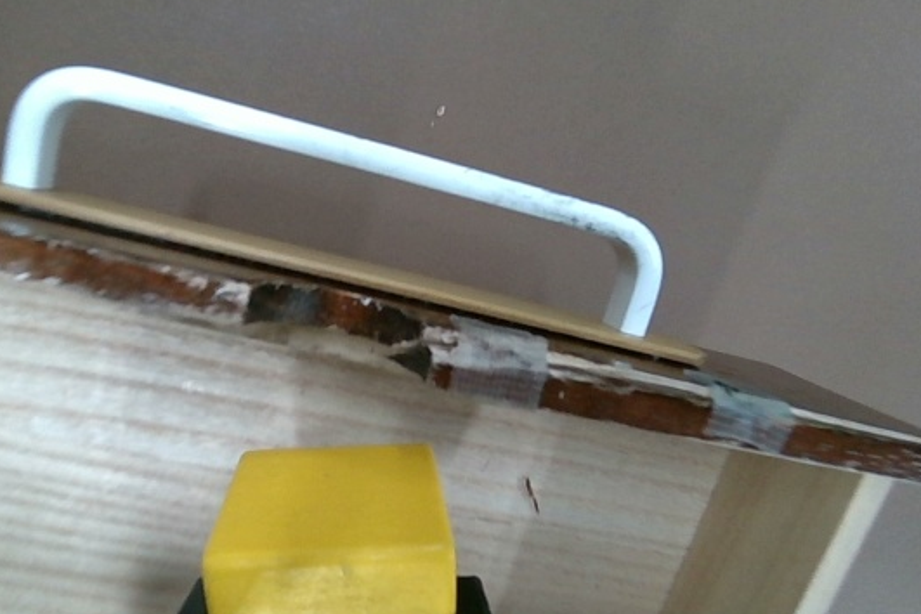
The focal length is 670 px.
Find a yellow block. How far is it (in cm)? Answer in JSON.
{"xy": [330, 552], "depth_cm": 12.8}
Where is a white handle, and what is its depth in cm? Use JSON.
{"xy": [44, 104], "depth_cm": 14.9}
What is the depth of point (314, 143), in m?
0.15
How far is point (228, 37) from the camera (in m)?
0.28
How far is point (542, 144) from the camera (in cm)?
30.8
